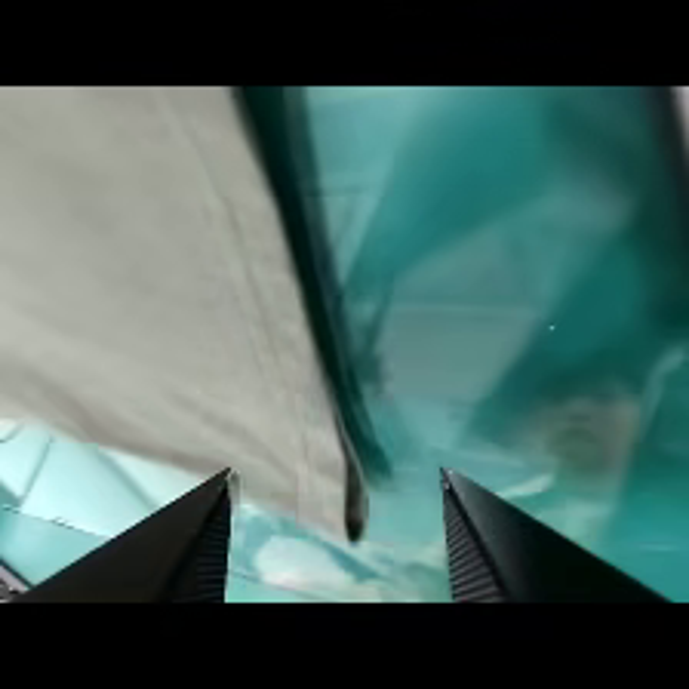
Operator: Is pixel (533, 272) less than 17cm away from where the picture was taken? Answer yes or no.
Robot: Yes.
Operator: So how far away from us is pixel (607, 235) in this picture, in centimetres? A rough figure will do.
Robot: 10
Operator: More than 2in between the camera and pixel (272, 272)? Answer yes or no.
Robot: Yes.
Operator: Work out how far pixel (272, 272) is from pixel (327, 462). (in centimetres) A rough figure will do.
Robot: 7
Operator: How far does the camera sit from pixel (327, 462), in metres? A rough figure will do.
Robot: 0.19
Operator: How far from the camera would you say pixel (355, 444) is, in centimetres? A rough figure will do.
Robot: 17
